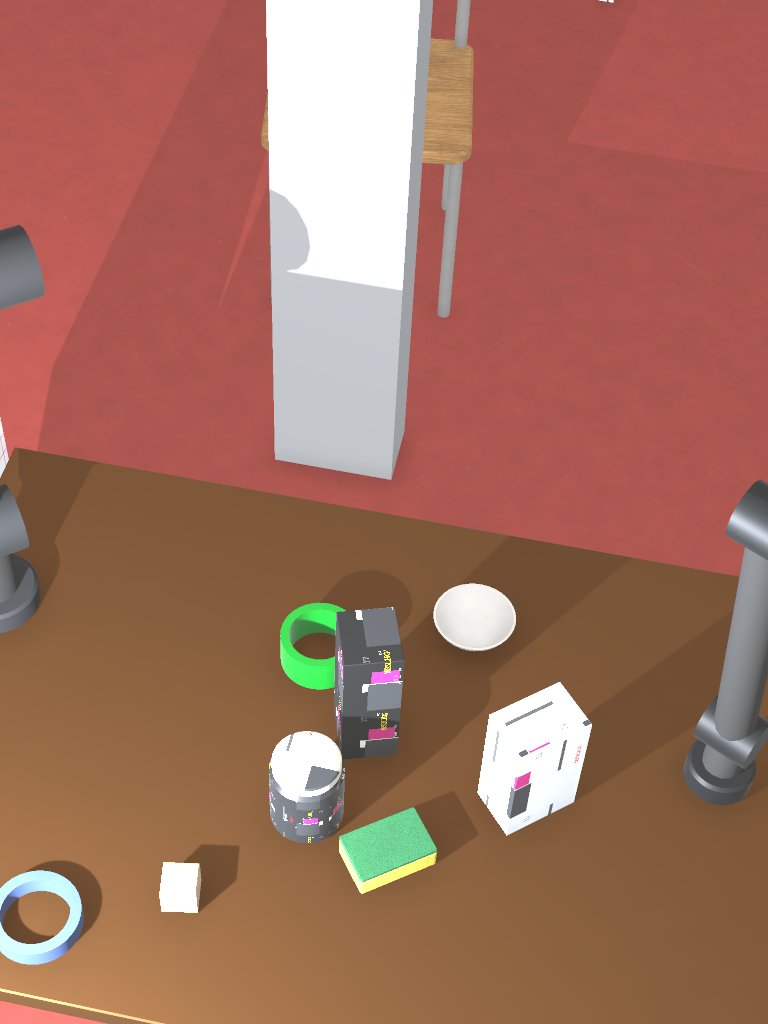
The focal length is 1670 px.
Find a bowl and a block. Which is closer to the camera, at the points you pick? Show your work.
Bowl: pixel (474, 617), depth ~ 212.4 cm
Block: pixel (180, 887), depth ~ 182.3 cm
Depths: 182.3 < 212.4
Closer: block
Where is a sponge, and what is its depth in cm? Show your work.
Location: (387, 850)
Opposite edges: (347, 866), (428, 833)
Apparent size = sqrt((428 - 347)**2 + (866 - 833)**2) = 87 px
Physical size ~ 9.9 cm
Depth = focal length * physical size / apparent size = 1670 * 9.9 / 87 = 190.0 cm
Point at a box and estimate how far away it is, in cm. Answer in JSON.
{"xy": [533, 757], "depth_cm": 181.4}
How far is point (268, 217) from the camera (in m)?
4.003
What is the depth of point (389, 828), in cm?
188.9
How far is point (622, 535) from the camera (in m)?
3.393
